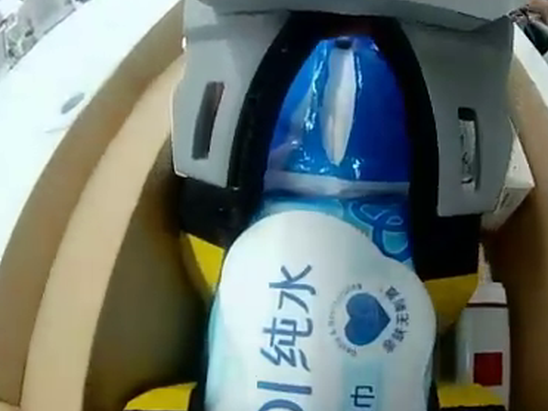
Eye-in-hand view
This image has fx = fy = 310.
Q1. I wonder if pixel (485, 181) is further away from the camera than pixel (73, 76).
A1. no

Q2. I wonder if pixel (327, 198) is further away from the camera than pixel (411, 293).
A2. yes

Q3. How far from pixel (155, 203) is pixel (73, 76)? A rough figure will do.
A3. 44 cm

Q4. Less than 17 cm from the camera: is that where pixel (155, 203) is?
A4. yes

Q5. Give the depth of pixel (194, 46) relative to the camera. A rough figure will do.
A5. 9 cm

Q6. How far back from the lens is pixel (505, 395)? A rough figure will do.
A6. 9 cm

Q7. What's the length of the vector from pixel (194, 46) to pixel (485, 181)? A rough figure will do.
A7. 10 cm

